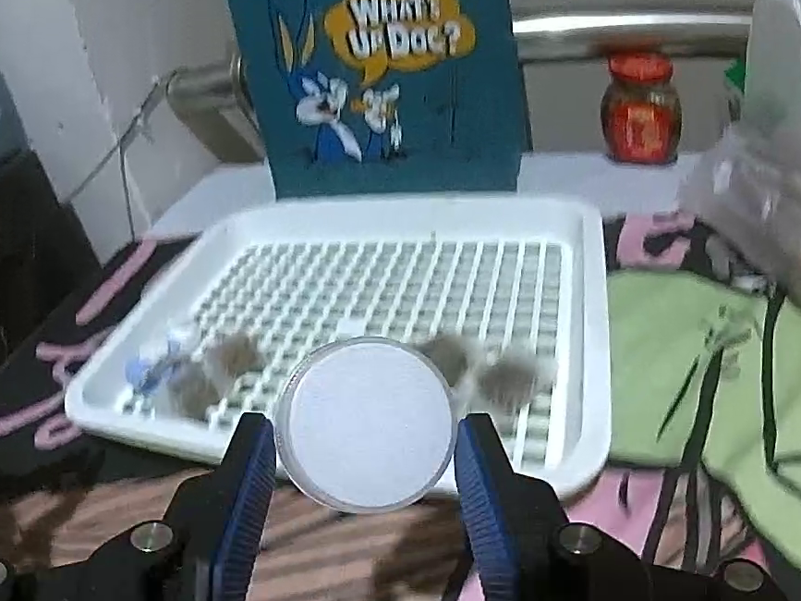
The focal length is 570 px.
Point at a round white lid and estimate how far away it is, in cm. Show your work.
Pixel: (364, 415)
Edges: (346, 341), (384, 510)
Apparent span = √((384 - 346)² + (510 - 341)²) = 173 px
Real span ≈ 3.9 cm
Distance = focal length · real span / apparent span = 570 · 3.9 / 173 = 12.8 cm
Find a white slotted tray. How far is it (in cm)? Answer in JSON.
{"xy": [302, 277], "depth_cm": 43.2}
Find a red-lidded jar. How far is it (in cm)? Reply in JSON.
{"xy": [641, 103], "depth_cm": 46.5}
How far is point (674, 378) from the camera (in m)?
0.282
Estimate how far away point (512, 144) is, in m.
0.496
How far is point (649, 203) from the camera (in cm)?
44.3
